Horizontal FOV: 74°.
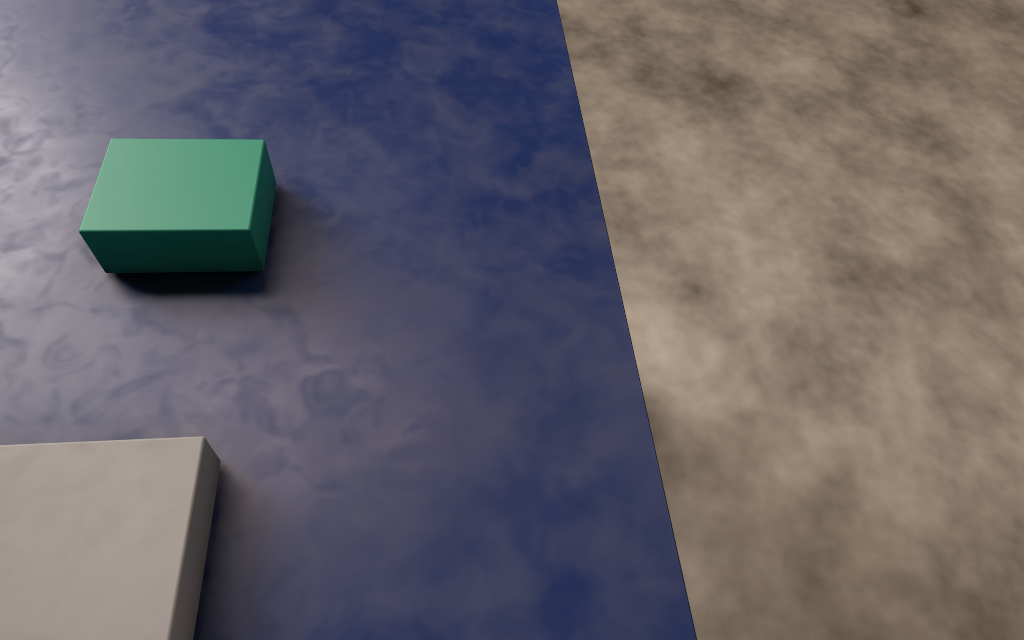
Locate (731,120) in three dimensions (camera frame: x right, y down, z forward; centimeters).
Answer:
(66.6, -60.5, 207.0)

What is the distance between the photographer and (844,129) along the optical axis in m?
2.09

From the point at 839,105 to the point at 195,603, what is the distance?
230.4 centimetres

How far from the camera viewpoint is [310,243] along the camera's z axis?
0.57 m

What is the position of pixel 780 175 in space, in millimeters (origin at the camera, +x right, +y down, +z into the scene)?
(768, -413, 1950)

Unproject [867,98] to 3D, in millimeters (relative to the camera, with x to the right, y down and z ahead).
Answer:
(1143, -712, 2194)

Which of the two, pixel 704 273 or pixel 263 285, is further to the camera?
pixel 704 273

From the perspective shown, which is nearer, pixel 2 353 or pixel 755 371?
pixel 2 353

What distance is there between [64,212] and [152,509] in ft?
1.00

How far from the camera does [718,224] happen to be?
181.9 centimetres

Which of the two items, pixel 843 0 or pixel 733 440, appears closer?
pixel 733 440

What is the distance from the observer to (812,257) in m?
1.78

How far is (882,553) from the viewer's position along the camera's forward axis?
4.431 ft

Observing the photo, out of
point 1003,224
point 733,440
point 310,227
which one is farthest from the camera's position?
point 1003,224

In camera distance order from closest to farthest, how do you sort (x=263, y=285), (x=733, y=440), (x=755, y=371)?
(x=263, y=285)
(x=733, y=440)
(x=755, y=371)

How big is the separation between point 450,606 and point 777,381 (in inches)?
51.46

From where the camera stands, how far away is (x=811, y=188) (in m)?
1.93

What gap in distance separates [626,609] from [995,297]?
1.79m

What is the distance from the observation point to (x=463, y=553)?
1.435 ft

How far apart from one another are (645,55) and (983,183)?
1.08 metres

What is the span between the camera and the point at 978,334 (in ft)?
5.53

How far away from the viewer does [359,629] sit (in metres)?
0.41

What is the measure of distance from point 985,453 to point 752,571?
63.8 cm
